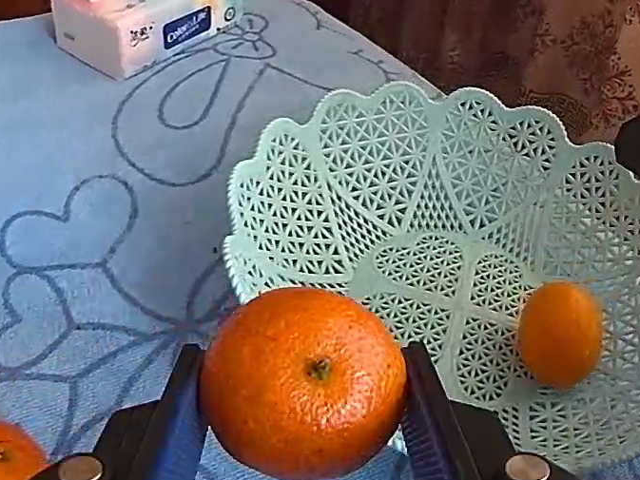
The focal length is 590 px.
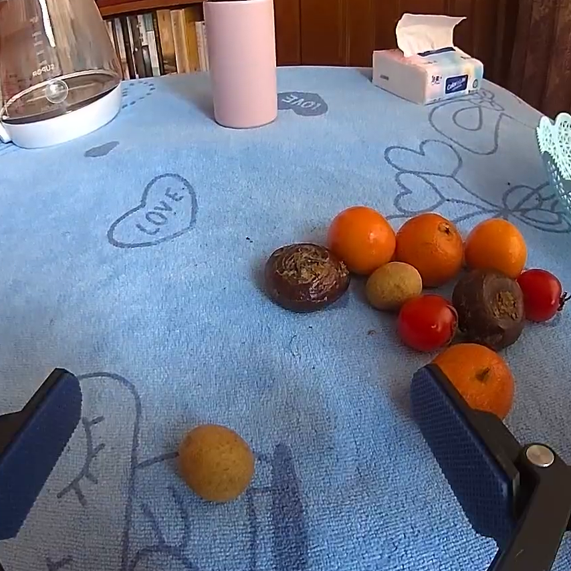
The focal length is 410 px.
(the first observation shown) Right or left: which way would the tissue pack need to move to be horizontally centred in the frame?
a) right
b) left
a
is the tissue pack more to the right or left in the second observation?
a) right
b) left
a
